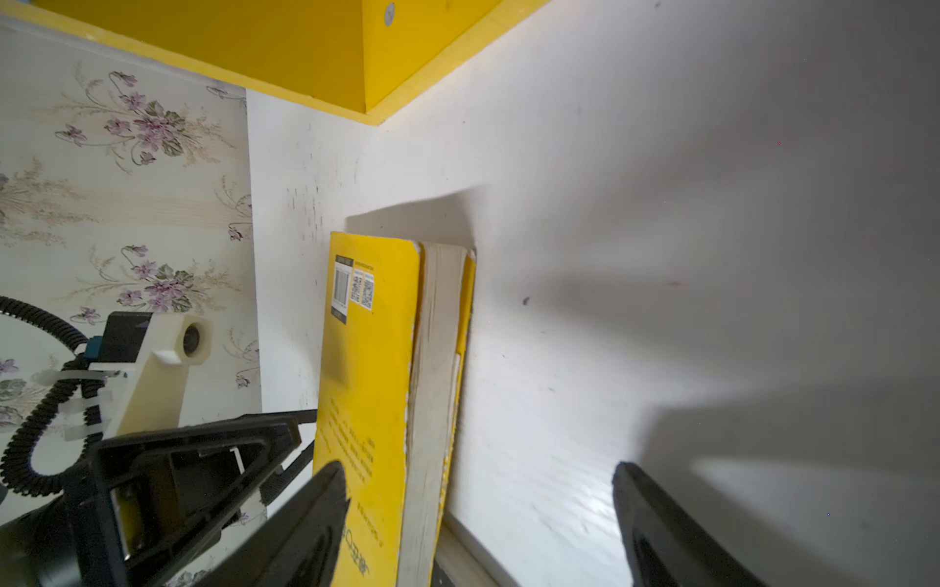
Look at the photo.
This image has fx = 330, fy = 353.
Are you pointing at the yellow book closely enough that the miss is under 20mm?
no
How far is it, along the gripper's heading, from the fingertips to the yellow book in mm?
About 71mm along the axis.
